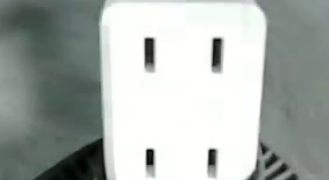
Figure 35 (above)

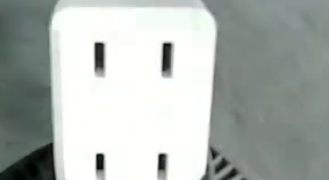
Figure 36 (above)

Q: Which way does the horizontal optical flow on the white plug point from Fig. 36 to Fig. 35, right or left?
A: right
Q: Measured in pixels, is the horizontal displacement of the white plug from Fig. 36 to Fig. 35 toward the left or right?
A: right
